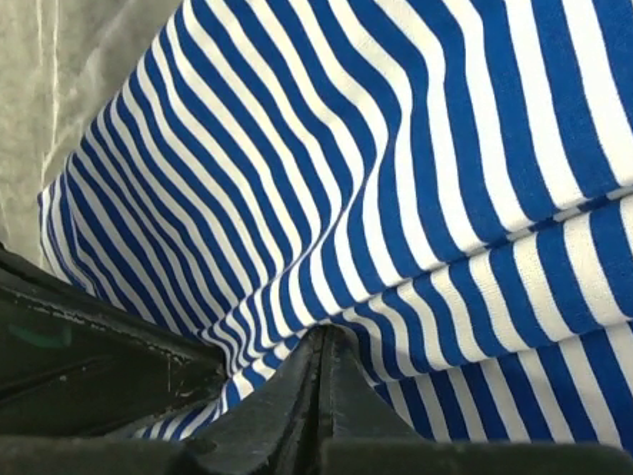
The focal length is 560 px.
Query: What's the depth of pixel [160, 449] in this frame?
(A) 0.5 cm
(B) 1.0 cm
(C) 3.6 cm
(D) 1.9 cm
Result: C
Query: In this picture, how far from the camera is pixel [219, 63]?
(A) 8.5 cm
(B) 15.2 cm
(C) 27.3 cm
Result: B
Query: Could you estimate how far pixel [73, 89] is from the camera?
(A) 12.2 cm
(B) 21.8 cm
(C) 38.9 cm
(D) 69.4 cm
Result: B
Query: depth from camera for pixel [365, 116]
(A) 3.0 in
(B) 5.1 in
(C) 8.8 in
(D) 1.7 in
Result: B
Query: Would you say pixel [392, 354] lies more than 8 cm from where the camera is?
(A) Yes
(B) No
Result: A
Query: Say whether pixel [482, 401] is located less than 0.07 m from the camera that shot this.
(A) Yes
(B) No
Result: B
